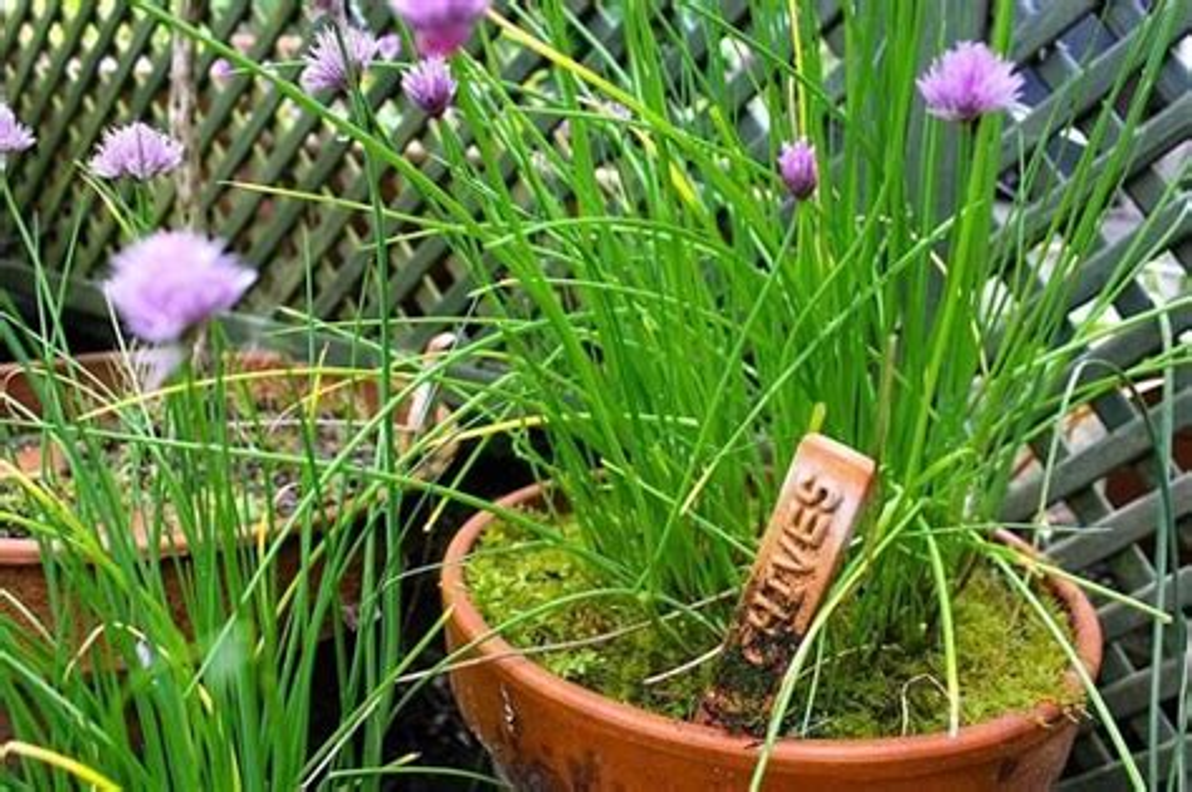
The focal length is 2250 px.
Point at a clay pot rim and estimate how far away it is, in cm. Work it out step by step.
Location: (738, 745)
Edge pixels: (451, 619), (1059, 725)
Size in the image = √((1059 − 451)² + (725 − 619)²) = 617 px
Physical size ≈ 22.8 cm
Distance = focal length × physical size / size in the image = 2250 × 22.8 / 617 = 83.1 cm
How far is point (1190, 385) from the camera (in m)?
1.049
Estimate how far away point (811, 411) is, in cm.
89.7
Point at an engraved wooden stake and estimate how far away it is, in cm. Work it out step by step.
Location: (788, 582)
Edge pixels: (725, 727), (843, 446)
Size in the image = √((843 − 725)² + (727 − 446)²) = 305 px
Physical size ≈ 10.8 cm
Distance = focal length × physical size / size in the image = 2250 × 10.8 / 305 = 79.7 cm
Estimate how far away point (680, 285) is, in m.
0.883
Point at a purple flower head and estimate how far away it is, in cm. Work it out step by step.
Location: (174, 285)
Edge pixels: (109, 297), (255, 272)
Size in the image = √((255 − 109)² + (297 − 272)²) = 148 px
Physical size ≈ 3.8 cm
Distance = focal length × physical size / size in the image = 2250 × 3.8 / 148 = 57.8 cm
